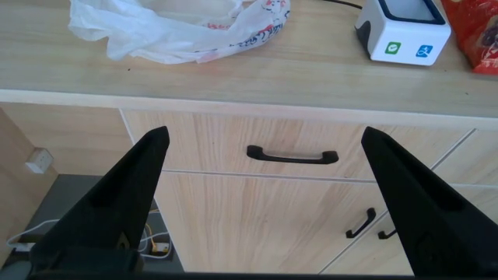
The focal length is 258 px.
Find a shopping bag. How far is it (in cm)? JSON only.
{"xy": [186, 28], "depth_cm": 28.1}
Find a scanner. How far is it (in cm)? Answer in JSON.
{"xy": [403, 31], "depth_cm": 35.1}
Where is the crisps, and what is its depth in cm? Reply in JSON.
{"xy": [479, 31], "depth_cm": 39.4}
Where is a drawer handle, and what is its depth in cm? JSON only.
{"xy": [293, 160], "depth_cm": 35.4}
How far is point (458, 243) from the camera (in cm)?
7.1
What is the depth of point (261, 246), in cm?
65.0
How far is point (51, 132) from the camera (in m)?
0.99
